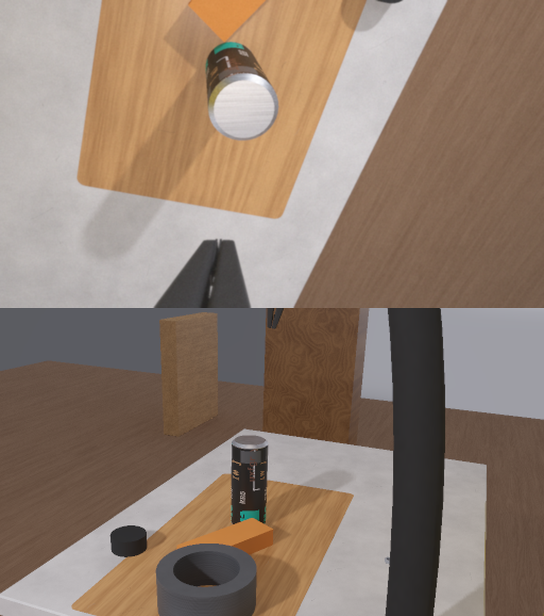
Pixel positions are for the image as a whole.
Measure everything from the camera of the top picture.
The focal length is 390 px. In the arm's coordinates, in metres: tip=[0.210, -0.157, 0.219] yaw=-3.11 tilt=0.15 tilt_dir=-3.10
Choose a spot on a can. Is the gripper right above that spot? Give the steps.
Can: pixel (238, 92)
Going straight down, the gripper lands at: (205, 61)
Offset right in the image ≈ 0.022 m
Offset up in the image ≈ 0.006 m (measured in the arm's xy plane; from this camera angle, the point appears below the landing spot)
Image right, in the arm's axes = (cos(yaw), sin(yaw)) = (cos(-3.11), sin(-3.11)) = (-1.000, -0.032)
Image up, in the arm's axes = (-sin(yaw), cos(yaw)) = (0.032, -1.000)
Move = offset right × image right + offset up × image up = 0.022 × (-1.000, -0.032) + 0.006 × (0.032, -1.000) = (-0.022, -0.007) m
Target = tip + move = (0.210, -0.157) + (-0.022, -0.007) = (0.188, -0.164) m
Distance to move = √((-0.022)² + (-0.007)²) = 0.023 m
Lined up (within 0.02 m)? 0.023 ≥ 0.02, so no
